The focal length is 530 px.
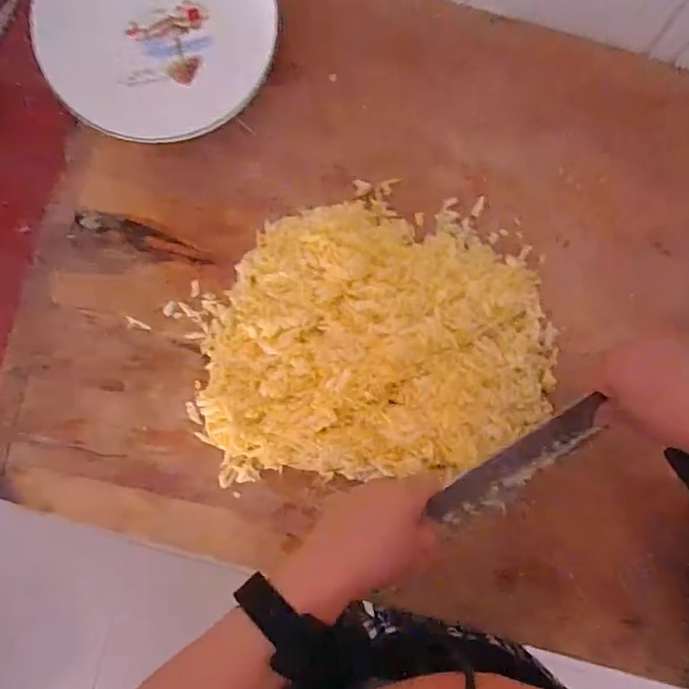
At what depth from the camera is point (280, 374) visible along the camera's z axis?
46.2 centimetres

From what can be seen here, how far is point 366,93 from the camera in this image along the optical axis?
0.530 m

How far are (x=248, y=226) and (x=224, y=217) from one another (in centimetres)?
2.2

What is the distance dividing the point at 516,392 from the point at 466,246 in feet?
0.465

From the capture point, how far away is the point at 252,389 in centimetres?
46.7

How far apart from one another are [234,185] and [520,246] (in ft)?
0.873

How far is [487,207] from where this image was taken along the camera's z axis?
0.505 meters

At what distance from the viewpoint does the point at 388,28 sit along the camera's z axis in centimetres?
53.0

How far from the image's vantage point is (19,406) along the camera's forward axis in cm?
49.0

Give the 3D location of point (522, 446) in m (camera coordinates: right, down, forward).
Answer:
(0.149, 0.086, 0.432)

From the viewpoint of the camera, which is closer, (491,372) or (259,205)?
(491,372)

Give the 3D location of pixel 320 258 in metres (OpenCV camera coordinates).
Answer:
(-0.020, -0.071, 0.470)

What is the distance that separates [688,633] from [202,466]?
0.461 meters

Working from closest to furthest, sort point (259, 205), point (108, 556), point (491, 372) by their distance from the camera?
point (491, 372), point (259, 205), point (108, 556)

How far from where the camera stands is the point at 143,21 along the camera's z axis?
53.0 centimetres

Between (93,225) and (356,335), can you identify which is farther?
(93,225)

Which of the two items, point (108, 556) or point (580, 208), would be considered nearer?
point (580, 208)

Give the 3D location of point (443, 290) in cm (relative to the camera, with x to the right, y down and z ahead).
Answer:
(8.6, -4.4, 46.6)

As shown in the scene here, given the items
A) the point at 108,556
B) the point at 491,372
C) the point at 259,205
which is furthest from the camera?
the point at 108,556

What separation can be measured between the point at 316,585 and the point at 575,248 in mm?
392

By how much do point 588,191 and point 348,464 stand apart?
33.7cm

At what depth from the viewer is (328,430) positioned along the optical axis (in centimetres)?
46.3

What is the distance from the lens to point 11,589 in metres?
1.215
